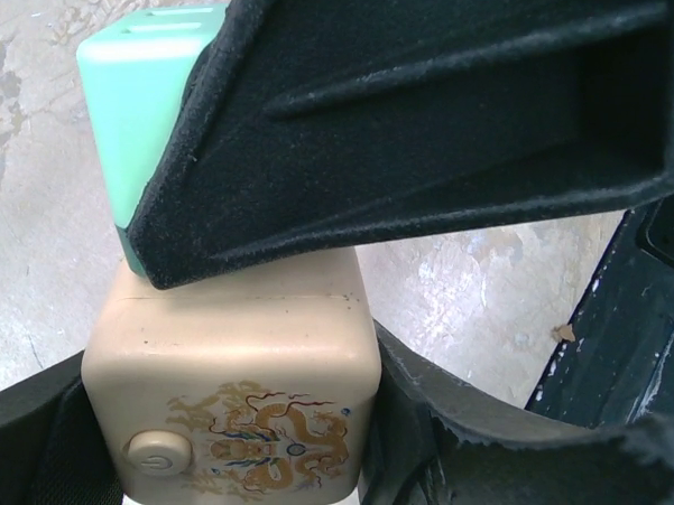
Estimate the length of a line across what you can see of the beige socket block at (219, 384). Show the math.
Actual size ≈ 5.1 cm
Edge pixels: (89, 394), (379, 373)
Size in the image = √((379 − 89)² + (394 − 373)²) = 291 px
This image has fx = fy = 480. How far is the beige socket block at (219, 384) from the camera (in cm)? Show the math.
Depth = focal length × actual size / size in the image = 480 × 5.1 / 291 = 8.4 cm
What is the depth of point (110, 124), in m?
0.072
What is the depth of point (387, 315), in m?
0.320
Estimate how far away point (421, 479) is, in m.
0.080
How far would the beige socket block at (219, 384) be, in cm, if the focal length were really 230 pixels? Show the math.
Depth = focal length × actual size / size in the image = 230 × 5.1 / 291 = 4.0 cm
